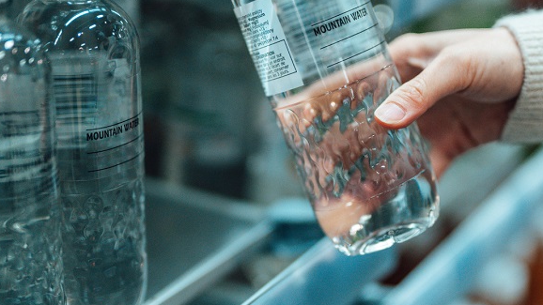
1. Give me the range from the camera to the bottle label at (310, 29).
62.9 centimetres
